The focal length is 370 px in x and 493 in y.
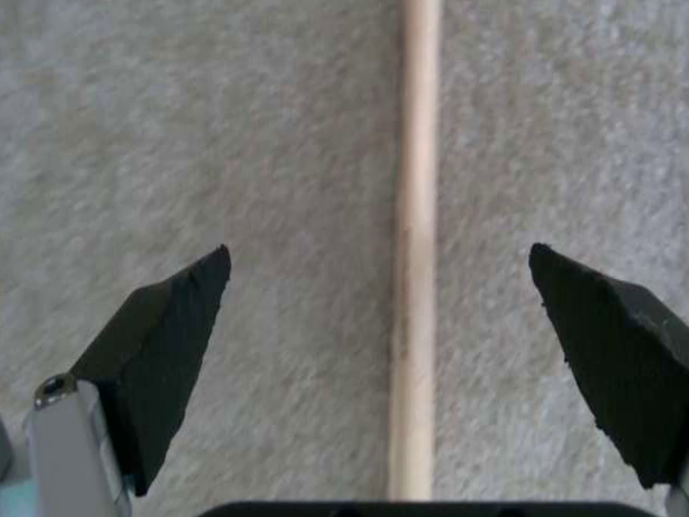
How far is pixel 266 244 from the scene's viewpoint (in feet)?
0.459

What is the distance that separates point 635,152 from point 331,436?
148 mm

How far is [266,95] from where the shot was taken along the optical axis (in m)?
0.136

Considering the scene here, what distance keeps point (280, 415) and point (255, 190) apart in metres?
0.066

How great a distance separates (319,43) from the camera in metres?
0.135

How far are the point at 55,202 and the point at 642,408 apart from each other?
182 mm

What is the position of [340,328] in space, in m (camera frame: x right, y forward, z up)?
(-0.002, 0.144, -0.020)

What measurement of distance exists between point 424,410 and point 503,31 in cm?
11.1

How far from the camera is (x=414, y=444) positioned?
0.140 metres

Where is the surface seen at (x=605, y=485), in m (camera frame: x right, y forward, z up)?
(0.112, 0.155, -0.073)

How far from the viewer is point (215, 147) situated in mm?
136

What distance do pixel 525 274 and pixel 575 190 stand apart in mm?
31

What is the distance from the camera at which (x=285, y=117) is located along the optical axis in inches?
5.38

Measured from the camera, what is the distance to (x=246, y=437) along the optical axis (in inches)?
5.76

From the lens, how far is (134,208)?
13.7 cm

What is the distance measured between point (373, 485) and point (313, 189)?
0.093 meters

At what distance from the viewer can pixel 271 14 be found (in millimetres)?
133

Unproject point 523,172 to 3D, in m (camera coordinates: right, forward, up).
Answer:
(0.070, 0.143, 0.025)
